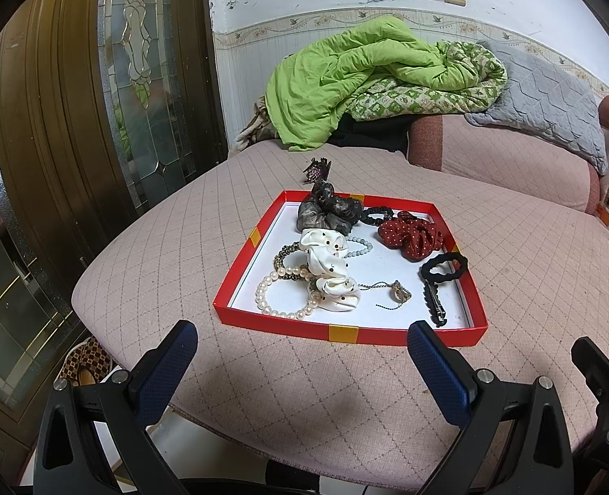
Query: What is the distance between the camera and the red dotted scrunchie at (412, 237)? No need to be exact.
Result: The depth is 11in.
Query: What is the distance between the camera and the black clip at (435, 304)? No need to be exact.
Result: The depth is 9in.
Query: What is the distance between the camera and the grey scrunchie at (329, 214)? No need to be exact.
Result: The depth is 13in.
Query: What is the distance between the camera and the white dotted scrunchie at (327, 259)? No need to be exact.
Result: The depth is 9in.
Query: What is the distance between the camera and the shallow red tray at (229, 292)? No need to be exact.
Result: The depth is 10in.
